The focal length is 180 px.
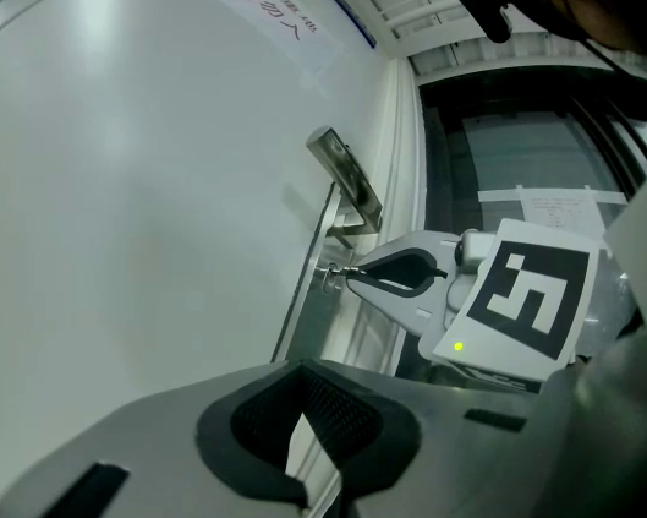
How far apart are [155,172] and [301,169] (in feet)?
0.476

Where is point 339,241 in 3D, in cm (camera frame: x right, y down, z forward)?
(2.0, -2.2, 23.2)

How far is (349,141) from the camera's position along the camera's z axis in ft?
0.905

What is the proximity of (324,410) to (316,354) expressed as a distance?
0.441ft

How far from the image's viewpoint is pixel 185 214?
111 millimetres

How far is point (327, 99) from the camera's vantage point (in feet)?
0.776

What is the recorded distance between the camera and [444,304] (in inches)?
5.24

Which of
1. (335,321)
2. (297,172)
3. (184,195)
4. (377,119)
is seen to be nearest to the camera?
(184,195)

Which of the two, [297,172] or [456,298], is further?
[297,172]

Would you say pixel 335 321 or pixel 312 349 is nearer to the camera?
pixel 312 349

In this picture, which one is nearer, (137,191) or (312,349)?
(137,191)

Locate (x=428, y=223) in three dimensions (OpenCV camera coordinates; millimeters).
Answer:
(332, -113, 550)

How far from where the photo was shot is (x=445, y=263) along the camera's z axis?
5.67 inches

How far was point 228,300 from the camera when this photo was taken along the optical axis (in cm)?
13.6

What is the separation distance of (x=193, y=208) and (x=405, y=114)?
58.1 centimetres

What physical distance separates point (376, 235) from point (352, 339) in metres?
0.157

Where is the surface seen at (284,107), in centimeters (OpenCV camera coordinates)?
(-4.0, -17.6, 17.8)

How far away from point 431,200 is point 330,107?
48.0cm

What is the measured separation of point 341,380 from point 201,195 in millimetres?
155

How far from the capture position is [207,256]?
4.89 inches

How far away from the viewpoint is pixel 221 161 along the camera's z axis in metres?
0.130

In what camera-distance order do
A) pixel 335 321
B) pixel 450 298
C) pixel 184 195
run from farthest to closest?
pixel 335 321 > pixel 450 298 > pixel 184 195

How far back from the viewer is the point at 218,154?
0.127 metres
